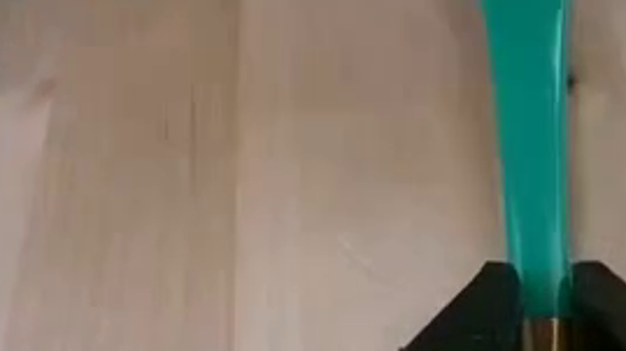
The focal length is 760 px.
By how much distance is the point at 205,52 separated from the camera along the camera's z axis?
0.472 feet

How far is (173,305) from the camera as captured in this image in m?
0.120

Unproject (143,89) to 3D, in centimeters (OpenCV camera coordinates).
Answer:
(-3.0, -1.6, 14.6)

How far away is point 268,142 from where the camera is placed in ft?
0.415

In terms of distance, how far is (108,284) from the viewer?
0.418 feet

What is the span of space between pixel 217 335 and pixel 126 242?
0.085 feet

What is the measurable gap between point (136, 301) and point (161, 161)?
0.025 m

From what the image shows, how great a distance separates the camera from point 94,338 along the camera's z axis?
124 mm

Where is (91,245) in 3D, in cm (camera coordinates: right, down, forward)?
(-3.6, 1.2, 13.3)

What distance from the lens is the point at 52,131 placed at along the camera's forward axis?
0.499 ft

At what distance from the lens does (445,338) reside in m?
0.080

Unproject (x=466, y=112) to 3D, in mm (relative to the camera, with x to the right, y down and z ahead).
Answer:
(24, -10, 114)

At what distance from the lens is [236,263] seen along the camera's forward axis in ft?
0.387

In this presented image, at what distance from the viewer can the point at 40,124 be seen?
155mm

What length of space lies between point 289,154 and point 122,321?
0.119 ft

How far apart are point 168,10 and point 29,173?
0.040 meters
